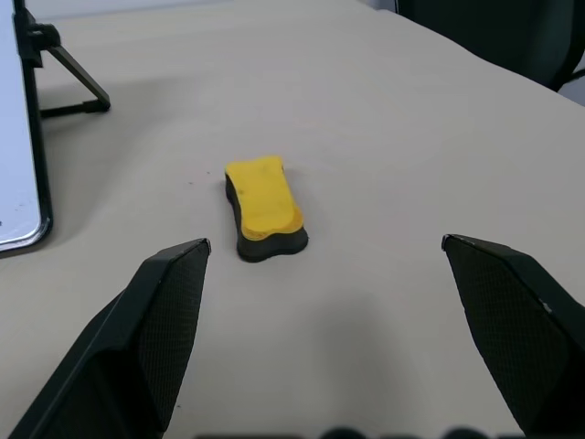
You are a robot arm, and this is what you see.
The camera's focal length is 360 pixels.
deeper of the surface at (542, 19) and the surface at (311, 405):
The surface at (542, 19).
the surface at (542, 19) → the surface at (311, 405) length:
40 inches.
the surface at (174, 287)-to-surface at (58, 216) depth gap:
5 inches.
